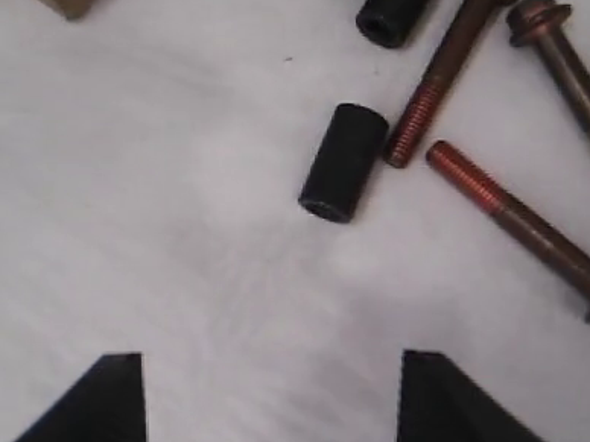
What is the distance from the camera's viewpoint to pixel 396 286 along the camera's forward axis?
234 millimetres

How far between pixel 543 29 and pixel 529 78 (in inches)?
0.70

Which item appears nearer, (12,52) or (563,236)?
(563,236)

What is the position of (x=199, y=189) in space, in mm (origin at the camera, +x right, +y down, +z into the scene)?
(-31, -11, 246)

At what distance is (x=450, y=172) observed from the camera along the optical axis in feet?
0.76

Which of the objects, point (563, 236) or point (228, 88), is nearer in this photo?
point (563, 236)

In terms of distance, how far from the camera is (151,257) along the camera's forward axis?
0.24 meters

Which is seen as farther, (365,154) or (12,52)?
(12,52)

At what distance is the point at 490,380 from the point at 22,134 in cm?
17.2

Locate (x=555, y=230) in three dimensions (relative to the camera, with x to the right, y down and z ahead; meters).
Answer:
(0.077, 0.003, 0.226)

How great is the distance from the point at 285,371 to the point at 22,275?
0.300ft

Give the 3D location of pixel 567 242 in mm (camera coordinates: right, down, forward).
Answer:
(79, 6, 224)

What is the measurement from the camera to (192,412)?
0.23 metres

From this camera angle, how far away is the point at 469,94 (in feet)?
0.81

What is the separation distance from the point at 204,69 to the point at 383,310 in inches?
4.00

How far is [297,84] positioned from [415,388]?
0.16 meters

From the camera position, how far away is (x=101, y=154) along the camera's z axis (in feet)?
0.82

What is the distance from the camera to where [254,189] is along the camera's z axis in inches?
9.62

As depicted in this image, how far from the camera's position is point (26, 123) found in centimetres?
25.5

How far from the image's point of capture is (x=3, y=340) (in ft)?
0.78

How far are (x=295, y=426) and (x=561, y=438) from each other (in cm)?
7.6
